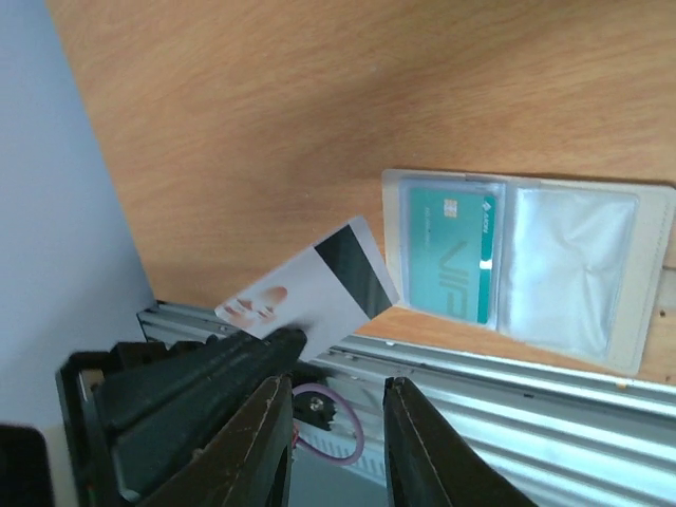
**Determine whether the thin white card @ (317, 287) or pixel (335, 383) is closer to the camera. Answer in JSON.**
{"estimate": "thin white card @ (317, 287)"}

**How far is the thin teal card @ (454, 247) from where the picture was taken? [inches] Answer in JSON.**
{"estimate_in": 10.2}

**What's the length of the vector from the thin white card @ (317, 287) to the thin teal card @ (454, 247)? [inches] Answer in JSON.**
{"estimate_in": 5.6}

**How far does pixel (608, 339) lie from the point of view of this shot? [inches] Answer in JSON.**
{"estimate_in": 8.7}

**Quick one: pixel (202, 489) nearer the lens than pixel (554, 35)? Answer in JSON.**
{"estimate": true}

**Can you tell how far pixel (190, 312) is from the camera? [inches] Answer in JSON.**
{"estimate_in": 22.6}

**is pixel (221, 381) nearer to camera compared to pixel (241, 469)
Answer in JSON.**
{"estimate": false}

